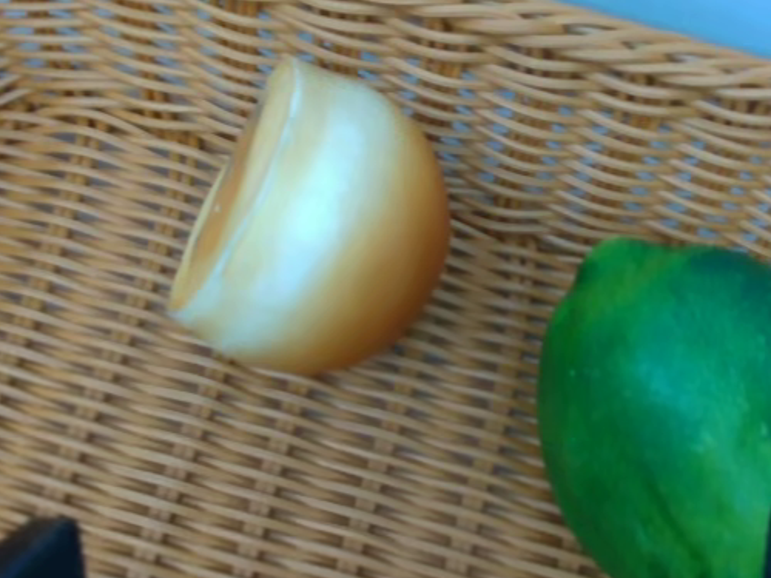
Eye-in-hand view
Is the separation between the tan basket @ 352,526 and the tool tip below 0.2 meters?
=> yes
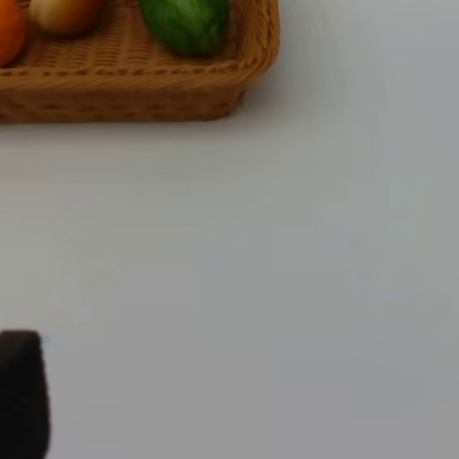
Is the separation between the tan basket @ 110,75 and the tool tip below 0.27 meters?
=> no
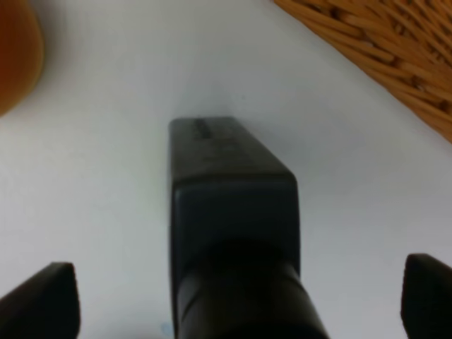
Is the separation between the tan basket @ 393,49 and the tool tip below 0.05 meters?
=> no
